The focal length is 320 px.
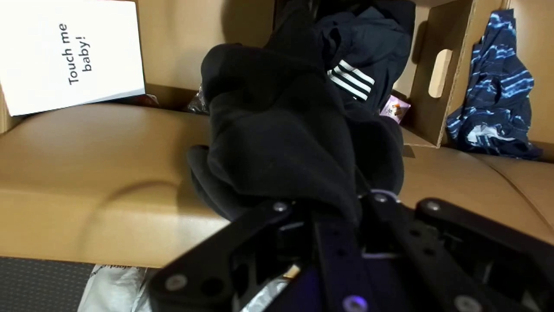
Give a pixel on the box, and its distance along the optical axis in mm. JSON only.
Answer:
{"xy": [455, 41], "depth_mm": 702}

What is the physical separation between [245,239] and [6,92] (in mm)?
758

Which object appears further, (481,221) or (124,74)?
(124,74)

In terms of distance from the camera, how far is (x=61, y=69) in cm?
68.5

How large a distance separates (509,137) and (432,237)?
1.040 meters

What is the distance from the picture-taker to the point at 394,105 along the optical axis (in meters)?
0.871

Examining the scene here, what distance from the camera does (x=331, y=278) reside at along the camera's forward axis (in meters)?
0.077

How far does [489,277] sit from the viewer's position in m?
0.104

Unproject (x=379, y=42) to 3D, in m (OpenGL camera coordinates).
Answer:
(0.213, 0.242, -0.670)

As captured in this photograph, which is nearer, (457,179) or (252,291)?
(252,291)

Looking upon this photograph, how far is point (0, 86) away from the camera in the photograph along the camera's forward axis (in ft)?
2.029

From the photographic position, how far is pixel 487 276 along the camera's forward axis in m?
0.105

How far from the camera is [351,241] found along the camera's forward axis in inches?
3.77

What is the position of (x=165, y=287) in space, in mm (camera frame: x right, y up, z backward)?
(-30, -34, -83)

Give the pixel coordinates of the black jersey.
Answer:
(277, 138)

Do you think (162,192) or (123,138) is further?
(123,138)

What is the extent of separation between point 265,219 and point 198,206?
49.4 cm

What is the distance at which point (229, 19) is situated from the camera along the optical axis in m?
0.847

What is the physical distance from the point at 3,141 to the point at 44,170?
12.6 centimetres
